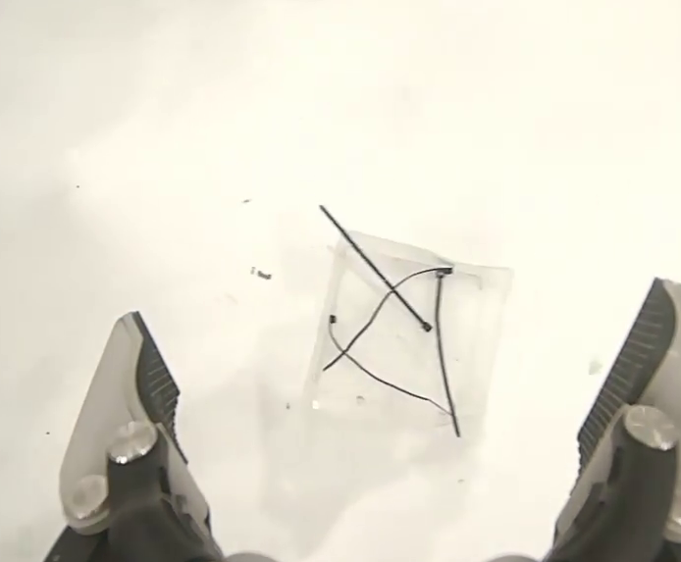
pixel <359, 473> z distance from camera: 26 cm
pixel <554, 170> distance from viewpoint: 27 cm
pixel <176, 295> z distance from camera: 26 cm
estimated depth of pixel <23, 152>: 27 cm
